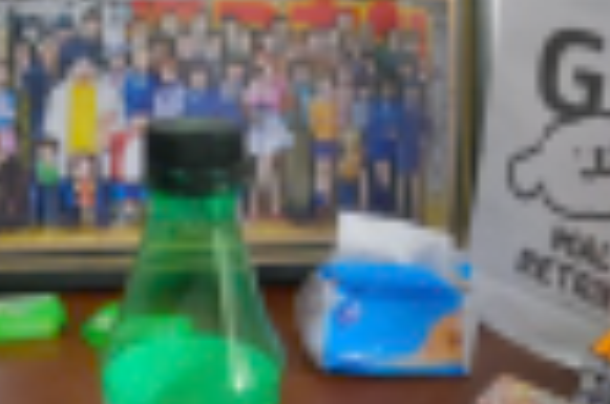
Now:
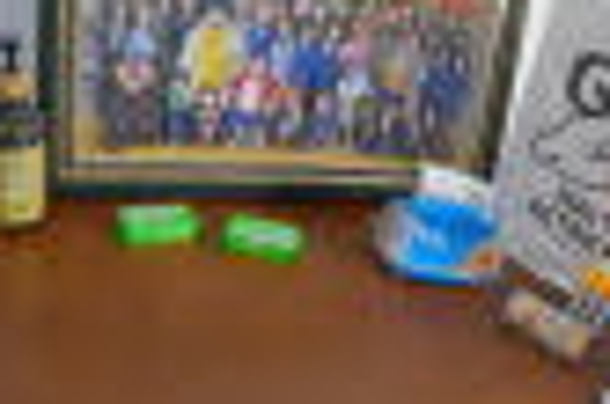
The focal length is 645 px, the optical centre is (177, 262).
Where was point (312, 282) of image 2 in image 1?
hidden
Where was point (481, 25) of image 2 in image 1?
[434, 46]
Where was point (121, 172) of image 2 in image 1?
out of view
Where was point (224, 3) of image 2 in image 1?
[92, 53]
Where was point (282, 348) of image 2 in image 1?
out of view
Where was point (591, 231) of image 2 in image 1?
[605, 280]
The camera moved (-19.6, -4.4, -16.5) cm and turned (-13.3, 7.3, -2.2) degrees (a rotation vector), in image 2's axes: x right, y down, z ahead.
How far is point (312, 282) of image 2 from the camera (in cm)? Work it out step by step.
Match in image 1: hidden, so can't triangulate
Depth by eye ≈ 67.0 cm
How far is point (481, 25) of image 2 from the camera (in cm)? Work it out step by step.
Match in image 1: (434, 46)
Lens distortion: too large to triangulate
Depth by eye ≈ 74.2 cm
